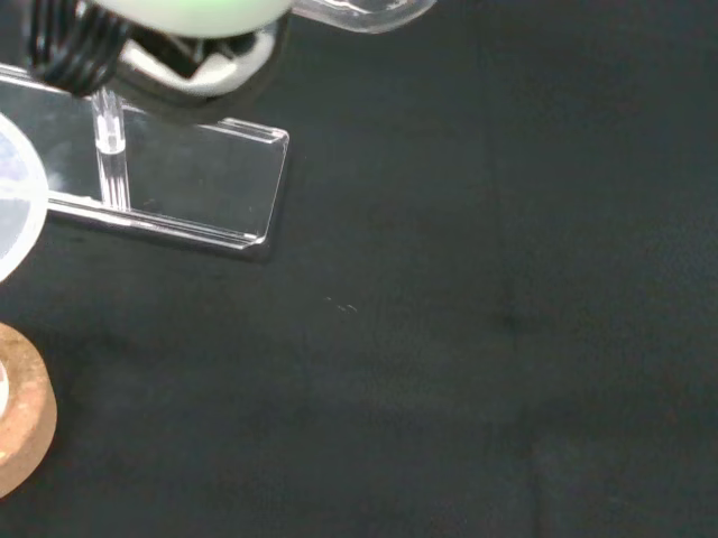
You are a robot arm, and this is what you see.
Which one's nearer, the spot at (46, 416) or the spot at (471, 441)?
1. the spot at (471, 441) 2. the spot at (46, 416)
2. the spot at (46, 416)
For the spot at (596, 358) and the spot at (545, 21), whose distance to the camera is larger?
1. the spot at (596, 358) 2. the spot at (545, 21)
2. the spot at (545, 21)
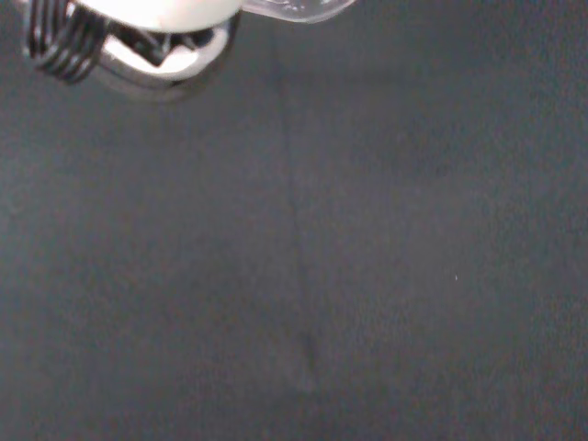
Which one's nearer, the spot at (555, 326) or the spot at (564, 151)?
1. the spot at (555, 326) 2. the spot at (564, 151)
1. the spot at (555, 326)
